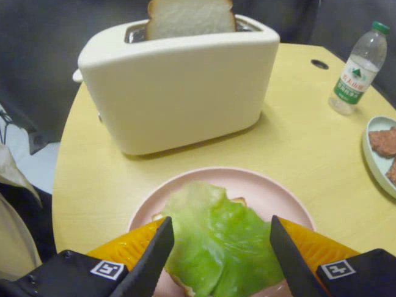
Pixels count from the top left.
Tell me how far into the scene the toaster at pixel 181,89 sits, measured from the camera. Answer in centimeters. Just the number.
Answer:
19
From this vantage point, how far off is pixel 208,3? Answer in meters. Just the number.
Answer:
0.15
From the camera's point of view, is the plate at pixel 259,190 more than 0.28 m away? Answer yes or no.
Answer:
No
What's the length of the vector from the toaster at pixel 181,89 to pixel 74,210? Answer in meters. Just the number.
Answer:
0.23
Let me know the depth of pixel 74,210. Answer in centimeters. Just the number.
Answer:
22
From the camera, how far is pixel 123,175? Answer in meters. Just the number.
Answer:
0.26
